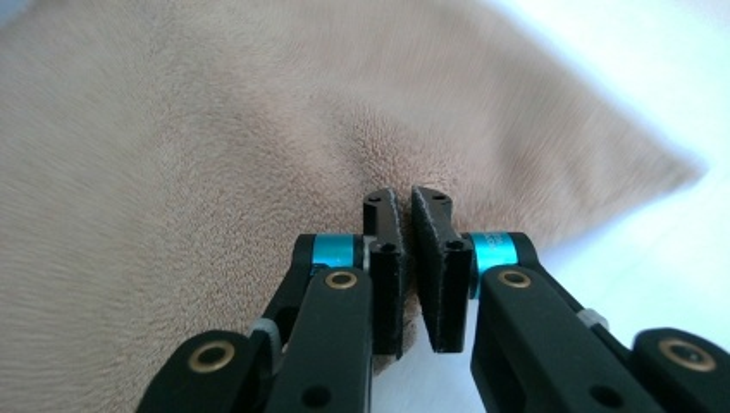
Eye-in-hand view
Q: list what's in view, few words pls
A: Beige fuzzy cloth, black gripper, pale surface
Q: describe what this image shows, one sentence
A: A black two-fingered gripper with shiny blue bands is at a soft beige cloth lying on a pale, bright surface.
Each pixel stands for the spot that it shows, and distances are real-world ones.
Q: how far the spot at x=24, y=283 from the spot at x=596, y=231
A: Around 9.3 inches, point to point.
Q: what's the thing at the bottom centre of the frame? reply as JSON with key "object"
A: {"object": "two-fingered robot gripper"}
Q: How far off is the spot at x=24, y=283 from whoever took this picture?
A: Looks like 6.2 inches.
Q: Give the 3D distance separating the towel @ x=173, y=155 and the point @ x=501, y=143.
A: Best guess: 5.8 inches.
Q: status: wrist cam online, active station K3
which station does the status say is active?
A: The active station is K3.
